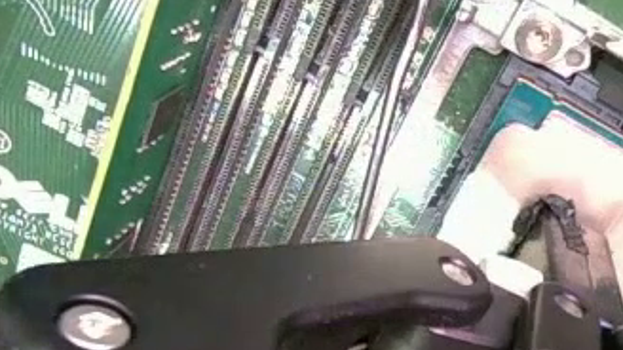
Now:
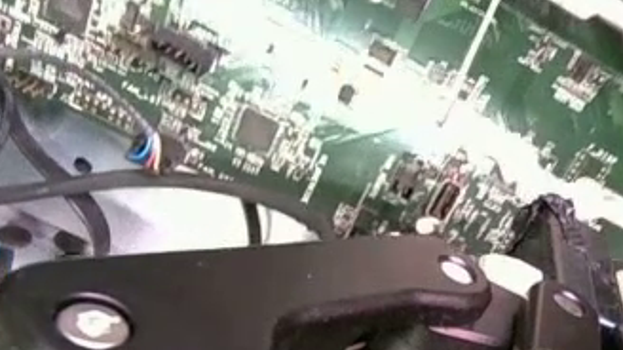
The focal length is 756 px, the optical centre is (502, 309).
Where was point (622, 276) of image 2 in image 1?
out of view
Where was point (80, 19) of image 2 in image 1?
out of view
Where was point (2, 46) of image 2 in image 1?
out of view
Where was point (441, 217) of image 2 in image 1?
out of view
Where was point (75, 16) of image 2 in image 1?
out of view
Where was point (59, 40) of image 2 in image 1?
out of view
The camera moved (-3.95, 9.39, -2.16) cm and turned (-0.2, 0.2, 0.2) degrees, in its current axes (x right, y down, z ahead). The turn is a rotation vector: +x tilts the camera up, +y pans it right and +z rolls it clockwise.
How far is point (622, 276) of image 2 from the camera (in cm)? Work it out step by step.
Match in image 1: out of view, so can't triangulate
Depth by eye ≈ 24.2 cm
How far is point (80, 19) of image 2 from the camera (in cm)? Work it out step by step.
Match in image 1: out of view, so can't triangulate
Depth by eye ≈ 21.0 cm
